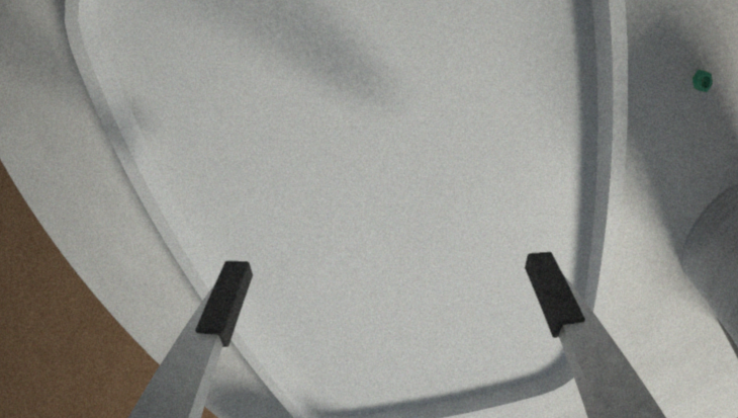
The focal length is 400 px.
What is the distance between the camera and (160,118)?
149 millimetres

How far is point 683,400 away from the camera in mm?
322

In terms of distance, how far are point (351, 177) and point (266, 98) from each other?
47 mm

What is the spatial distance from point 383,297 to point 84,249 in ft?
0.561

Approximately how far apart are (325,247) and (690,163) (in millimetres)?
193

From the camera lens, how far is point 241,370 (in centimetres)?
24.5

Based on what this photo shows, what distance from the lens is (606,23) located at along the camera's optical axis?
11.9 cm

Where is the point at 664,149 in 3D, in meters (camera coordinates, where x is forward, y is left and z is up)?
(0.159, -0.144, 0.029)

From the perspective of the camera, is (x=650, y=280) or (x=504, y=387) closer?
(x=650, y=280)

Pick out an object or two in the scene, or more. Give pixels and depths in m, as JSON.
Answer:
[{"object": "tray", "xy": [371, 159], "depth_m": 0.160}, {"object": "nut", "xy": [699, 79], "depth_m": 0.134}]

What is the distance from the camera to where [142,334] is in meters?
0.229

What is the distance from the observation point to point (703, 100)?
5.68 inches

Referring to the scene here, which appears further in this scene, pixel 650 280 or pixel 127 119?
pixel 650 280

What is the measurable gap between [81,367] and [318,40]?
0.581m

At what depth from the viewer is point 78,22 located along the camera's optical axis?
0.369 feet

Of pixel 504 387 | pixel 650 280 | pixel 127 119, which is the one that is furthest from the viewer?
pixel 504 387

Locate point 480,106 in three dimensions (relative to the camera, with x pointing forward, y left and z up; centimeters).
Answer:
(14.8, -4.3, 3.9)

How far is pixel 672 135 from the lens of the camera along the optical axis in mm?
155
